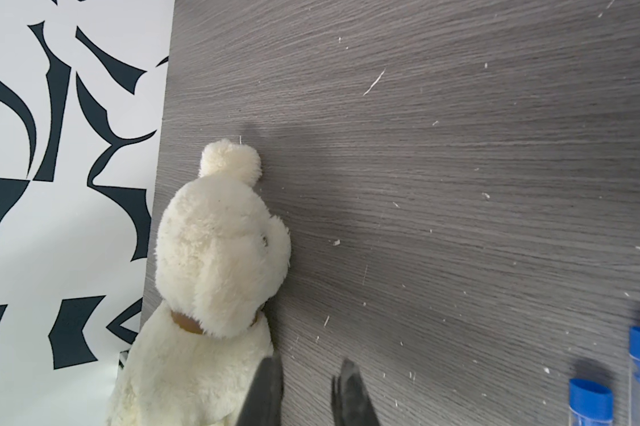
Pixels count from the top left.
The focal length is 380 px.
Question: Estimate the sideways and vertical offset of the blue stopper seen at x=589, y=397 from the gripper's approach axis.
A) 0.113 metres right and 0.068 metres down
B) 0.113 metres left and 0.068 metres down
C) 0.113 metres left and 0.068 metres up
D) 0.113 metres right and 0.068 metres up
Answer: A) 0.113 metres right and 0.068 metres down

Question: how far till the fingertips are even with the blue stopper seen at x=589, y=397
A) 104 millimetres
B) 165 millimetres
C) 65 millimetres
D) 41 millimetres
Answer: D) 41 millimetres

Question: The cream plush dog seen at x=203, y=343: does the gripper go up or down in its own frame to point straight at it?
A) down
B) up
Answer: A) down

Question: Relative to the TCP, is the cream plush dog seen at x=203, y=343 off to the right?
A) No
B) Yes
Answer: A) No

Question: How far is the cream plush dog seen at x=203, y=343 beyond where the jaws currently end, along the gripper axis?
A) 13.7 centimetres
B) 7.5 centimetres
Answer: A) 13.7 centimetres

